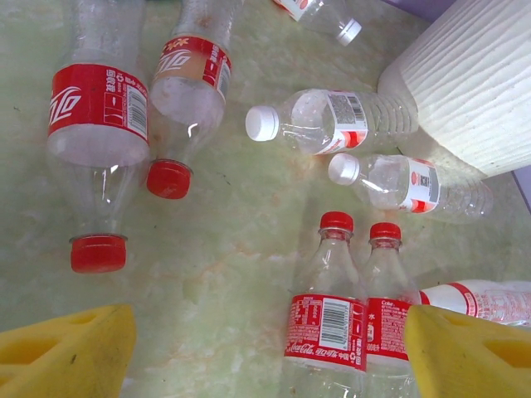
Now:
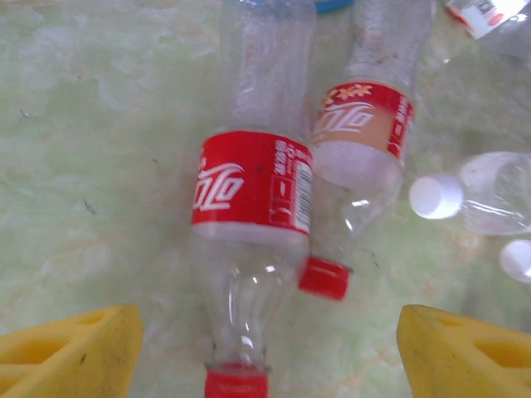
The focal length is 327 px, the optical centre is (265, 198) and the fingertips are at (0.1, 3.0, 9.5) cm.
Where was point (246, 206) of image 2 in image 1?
[83, 112]
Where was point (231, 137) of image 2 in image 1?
[70, 69]
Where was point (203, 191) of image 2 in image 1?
[52, 111]
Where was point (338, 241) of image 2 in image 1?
[176, 150]
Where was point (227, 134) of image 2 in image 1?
[67, 68]
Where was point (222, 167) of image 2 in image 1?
[64, 90]
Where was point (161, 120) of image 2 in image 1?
[19, 78]
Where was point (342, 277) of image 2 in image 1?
[181, 173]
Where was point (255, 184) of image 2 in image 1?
[91, 98]
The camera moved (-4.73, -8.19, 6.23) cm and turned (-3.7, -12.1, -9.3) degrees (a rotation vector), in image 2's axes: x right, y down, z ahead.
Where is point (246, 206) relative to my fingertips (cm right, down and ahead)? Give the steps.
Same point in image 1: (83, 112)
Lens distortion: small
With the camera's turn undone = (83, 112) rotated by (3.7, 12.1, 9.3) degrees = (178, 76)
Shift in y = 76 - 206 = -130 px
Pixels from centre = 76 - 198 = -122 px
Depth = (focal length × move down - pixels from centre × move ahead) / shift = (327 × (-8.19) - (-122) × 6.23) / (-130) = (-2678.13 - (-760.06)) / (-130) = -1918.07 / (-130) = 14.8 cm
Right of the camera = (x - centre x) × depth / focal length = (246 - 265) × 14.8 / 327 = -0.9 cm
Down from the camera = (y - centre y) × depth / focal length = (206 - 198) × 14.8 / 327 = 0.4 cm
Offset = (right, down, depth) - fingertips = (-0.9, 0.4, 14.8) - (0.1, 3.0, 9.5) = (-1.0, -2.6, 5.3) cm
Between the fingers? no
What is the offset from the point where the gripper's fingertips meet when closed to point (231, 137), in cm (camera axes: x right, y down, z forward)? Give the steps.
Same point in image 1: (70, 69)
Lens distortion: small
With the camera's turn undone = (70, 69) rotated by (3.7, 12.1, 9.3) degrees = (173, 34)
Shift in y = 34 - 137 = -103 px
Pixels from centre = 34 - 198 = -164 px
Depth = (focal length × move down - pixels from centre × move ahead) / shift = (327 × (-8.19) - (-164) × 6.23) / (-103) = (-2678.13 - (-1021.72)) / (-103) = -1656.41 / (-103) = 16.1 cm
Right of the camera = (x - centre x) × depth / focal length = (231 - 265) × 16.1 / 327 = -1.7 cm
Down from the camera = (y - centre y) × depth / focal length = (137 - 198) × 16.1 / 327 = -3.0 cm
Offset = (right, down, depth) - fingertips = (-1.7, -3.0, 16.1) - (0.1, 3.0, 9.5) = (-1.8, -6.0, 6.6) cm
Between the fingers? no
